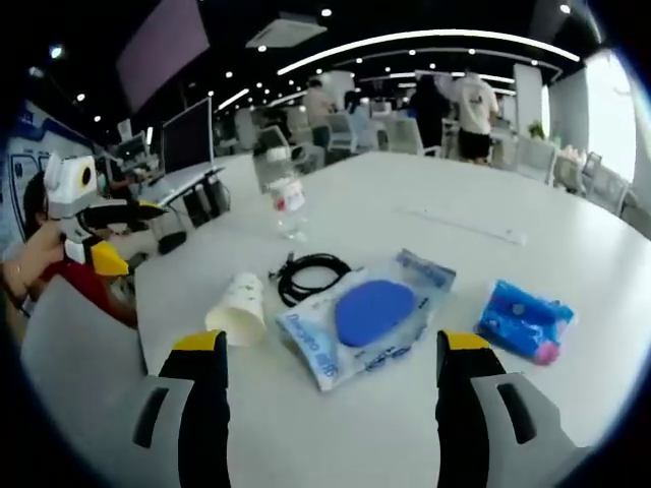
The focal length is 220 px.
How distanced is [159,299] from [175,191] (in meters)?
0.300

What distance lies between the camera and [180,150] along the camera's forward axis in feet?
1.956

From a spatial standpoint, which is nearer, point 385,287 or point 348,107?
point 385,287

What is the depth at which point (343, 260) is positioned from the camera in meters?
0.343

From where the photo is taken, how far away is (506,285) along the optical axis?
0.181 m

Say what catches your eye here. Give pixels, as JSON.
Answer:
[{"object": "white worktop", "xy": [407, 427]}]

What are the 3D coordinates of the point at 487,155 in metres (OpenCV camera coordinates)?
(1.864, -0.998, 1.899)

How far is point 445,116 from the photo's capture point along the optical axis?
193.3 centimetres

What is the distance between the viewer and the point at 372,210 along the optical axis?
18.88 inches

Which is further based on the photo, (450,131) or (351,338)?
(450,131)

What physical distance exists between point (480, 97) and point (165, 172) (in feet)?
8.885

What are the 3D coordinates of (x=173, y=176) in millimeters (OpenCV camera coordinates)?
(-557, -224, 595)

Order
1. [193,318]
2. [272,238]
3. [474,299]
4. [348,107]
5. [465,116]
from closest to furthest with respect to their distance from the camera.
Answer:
[474,299] → [193,318] → [272,238] → [465,116] → [348,107]

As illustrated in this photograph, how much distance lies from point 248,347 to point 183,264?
0.293m

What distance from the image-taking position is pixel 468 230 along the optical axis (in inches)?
14.23

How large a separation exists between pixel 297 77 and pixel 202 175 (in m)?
5.364

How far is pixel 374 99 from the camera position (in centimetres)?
282.3

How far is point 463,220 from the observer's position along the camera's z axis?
1.297ft
